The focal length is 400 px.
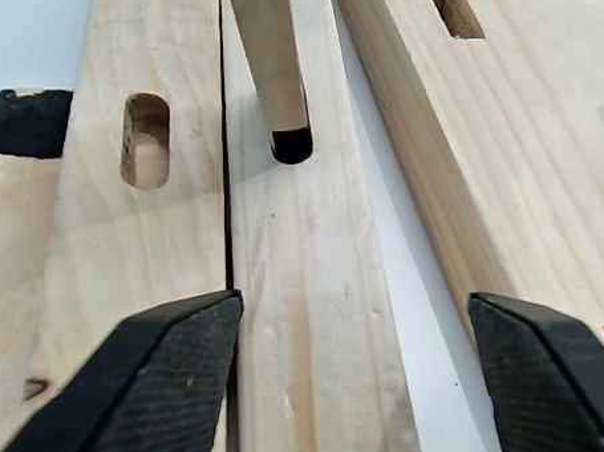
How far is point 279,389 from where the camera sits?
87 mm

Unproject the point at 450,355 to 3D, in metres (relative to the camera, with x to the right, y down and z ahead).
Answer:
(0.045, 0.039, 0.114)

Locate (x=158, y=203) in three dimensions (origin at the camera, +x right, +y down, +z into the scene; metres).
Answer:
(-0.036, -0.005, 0.110)

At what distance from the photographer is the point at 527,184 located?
118mm

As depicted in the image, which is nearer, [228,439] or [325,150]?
[228,439]

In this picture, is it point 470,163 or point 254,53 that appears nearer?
point 254,53

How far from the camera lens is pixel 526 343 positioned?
2.50 inches

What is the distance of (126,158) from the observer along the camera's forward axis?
119mm

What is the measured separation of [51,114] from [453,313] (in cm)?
14.2

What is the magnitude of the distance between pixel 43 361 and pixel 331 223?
0.07 meters

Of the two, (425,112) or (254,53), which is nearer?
(254,53)

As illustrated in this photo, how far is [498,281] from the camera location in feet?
0.34

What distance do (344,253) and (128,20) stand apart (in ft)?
0.34

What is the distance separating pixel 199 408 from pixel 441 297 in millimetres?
82

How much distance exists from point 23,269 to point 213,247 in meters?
0.05

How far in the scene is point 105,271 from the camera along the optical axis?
0.325ft

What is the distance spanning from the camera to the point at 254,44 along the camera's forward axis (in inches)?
3.39

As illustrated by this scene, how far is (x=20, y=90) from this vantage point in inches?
5.87

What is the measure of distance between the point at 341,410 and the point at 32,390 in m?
0.06

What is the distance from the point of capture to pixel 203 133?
4.80 inches

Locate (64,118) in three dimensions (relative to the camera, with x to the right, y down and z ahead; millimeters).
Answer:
(-74, -33, 141)
